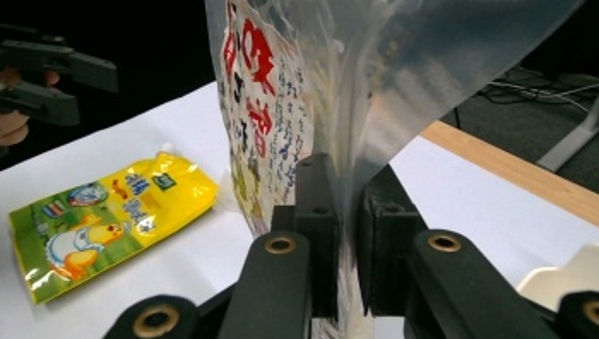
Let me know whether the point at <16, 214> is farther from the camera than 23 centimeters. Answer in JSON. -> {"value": true}
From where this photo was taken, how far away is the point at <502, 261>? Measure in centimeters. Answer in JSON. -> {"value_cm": 35.4}
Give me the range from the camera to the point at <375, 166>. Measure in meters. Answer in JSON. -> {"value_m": 0.092}
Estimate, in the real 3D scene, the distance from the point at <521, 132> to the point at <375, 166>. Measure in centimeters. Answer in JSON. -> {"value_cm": 170.2}
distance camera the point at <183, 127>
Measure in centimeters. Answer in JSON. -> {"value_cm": 54.7}
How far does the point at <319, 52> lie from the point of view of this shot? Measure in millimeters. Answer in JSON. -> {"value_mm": 92}
